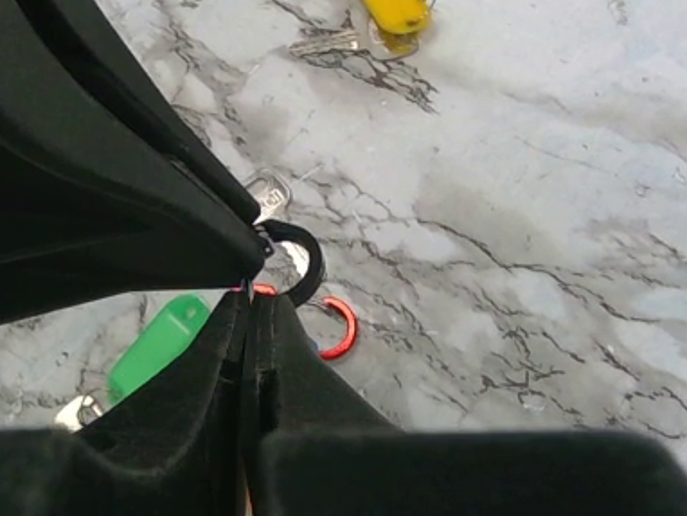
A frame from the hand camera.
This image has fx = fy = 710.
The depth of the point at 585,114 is 26.7 cm.
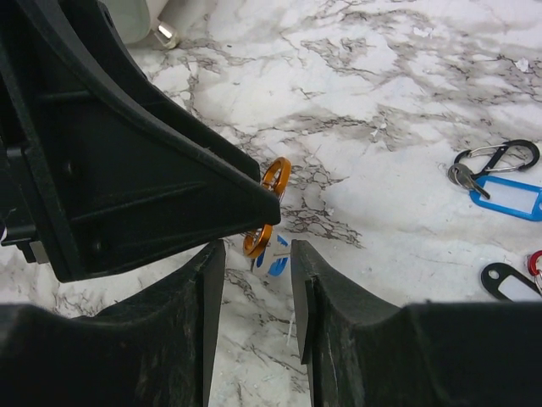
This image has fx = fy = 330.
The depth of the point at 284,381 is 22.8 cm.
